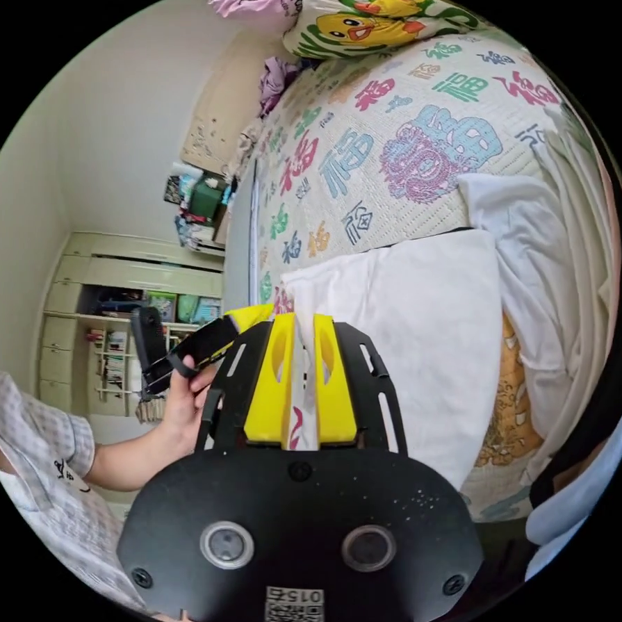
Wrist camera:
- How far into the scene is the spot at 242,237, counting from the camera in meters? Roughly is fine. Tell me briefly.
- 1.13 m from the camera.
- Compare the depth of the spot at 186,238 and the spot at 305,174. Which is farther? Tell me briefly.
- Probably the spot at 186,238.
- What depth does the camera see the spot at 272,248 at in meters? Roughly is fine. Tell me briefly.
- It's 0.72 m away.
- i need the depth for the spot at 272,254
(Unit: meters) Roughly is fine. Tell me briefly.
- The camera is 0.72 m from the spot at 272,254.
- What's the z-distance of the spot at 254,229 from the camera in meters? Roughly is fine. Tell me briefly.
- The camera is 0.95 m from the spot at 254,229.
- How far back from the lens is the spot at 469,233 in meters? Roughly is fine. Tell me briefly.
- It's roughly 0.19 m from the lens.
